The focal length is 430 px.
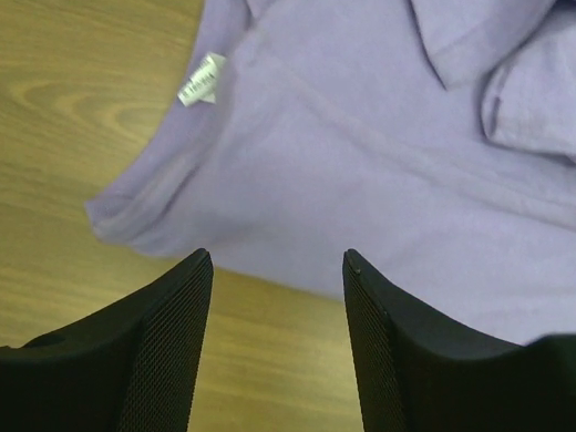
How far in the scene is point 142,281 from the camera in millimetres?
231

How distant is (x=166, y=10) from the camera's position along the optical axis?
0.221m

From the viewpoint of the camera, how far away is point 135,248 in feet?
0.710

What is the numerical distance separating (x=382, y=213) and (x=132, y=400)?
0.614ft

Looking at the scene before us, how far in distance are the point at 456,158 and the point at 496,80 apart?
0.049 meters

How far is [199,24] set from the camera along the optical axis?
222mm

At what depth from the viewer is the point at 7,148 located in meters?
0.217

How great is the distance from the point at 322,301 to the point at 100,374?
0.187 m

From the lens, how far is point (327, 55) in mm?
224

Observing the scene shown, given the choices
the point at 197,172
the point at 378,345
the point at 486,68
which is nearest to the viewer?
the point at 378,345

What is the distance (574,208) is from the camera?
0.258 metres

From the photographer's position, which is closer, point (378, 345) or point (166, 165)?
point (378, 345)

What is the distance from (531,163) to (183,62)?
0.206 metres

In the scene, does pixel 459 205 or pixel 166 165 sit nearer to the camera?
pixel 166 165

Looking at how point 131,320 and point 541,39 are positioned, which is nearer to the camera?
point 131,320

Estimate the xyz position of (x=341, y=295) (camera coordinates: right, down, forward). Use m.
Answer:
(0.030, 0.044, 0.244)

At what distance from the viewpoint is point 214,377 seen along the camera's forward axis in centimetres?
24.0

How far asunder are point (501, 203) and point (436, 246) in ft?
0.153

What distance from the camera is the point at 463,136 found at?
0.245m

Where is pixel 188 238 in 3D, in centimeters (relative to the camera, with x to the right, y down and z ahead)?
(-5.0, 1.1, 22.2)

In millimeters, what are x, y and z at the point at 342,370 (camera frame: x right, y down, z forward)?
(31, 88, 249)

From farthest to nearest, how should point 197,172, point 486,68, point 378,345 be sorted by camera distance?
point 486,68
point 197,172
point 378,345

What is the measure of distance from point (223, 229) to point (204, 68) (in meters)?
0.082
